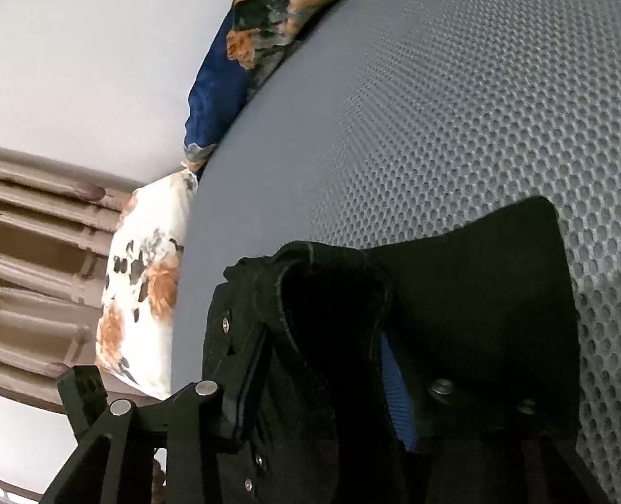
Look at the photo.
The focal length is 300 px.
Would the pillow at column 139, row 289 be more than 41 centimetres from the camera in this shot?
Yes.
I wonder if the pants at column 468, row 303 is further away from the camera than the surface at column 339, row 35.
No.
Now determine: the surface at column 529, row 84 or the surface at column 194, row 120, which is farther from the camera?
surface at column 194, row 120
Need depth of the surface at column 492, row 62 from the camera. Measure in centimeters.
10.8
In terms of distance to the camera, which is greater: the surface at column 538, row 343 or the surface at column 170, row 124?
surface at column 170, row 124
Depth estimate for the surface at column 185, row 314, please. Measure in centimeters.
54.0
